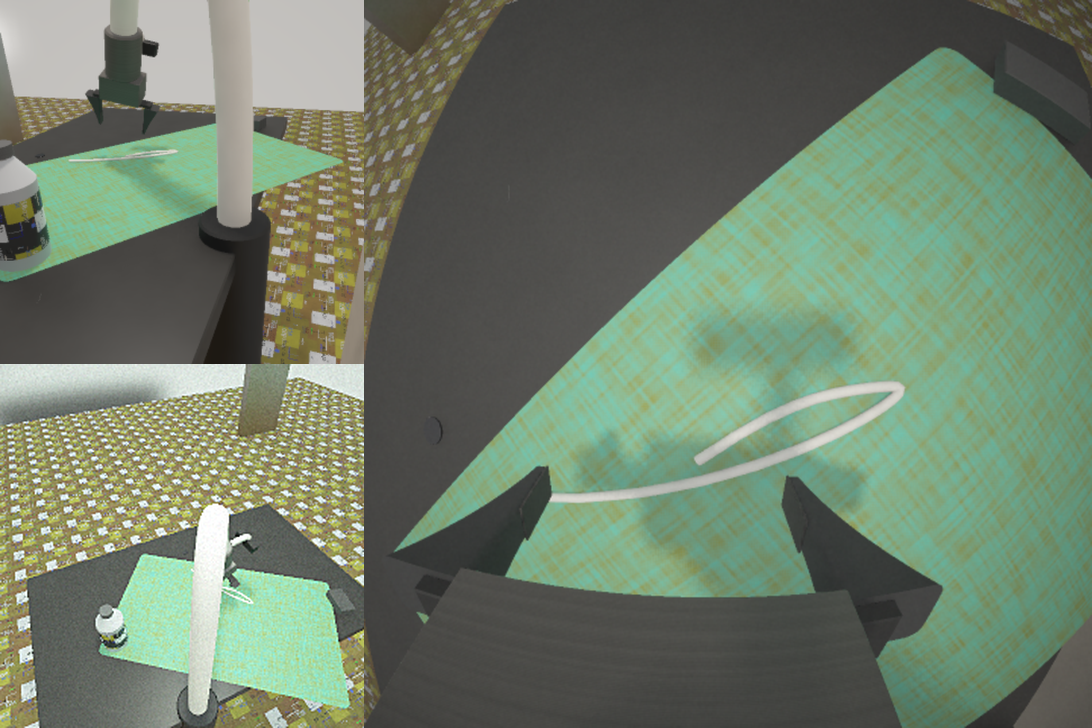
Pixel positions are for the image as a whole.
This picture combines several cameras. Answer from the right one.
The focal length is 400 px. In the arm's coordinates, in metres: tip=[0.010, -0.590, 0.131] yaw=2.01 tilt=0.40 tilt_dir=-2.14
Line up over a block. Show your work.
Block: pixel (1029, 98)
Spot straight below the gripper: (696, 462)
Offset right in the picture ~ 0.218 m
Offset up in the picture ~ 0.220 m
Picture right, in the arm's axes = (cos(yaw), sin(yaw)) = (cos(2.01), sin(2.01)) = (-0.425, 0.905)
Picture up, in the arm's axes = (-sin(yaw), cos(yaw)) = (-0.905, -0.425)
Move = offset right * picture right + offset up * picture up = 0.218 * (-0.425, 0.905) + 0.220 * (-0.905, -0.425) = (-0.292, 0.104) m
New position = tip + move = (0.010, -0.590) + (-0.292, 0.104) = (-0.282, -0.486) m
Length of the move = sqrt((-0.292)**2 + 0.104**2) = 0.310 m
Lined up before the move (within 0.02 m)? 0.310 >= 0.02, so no
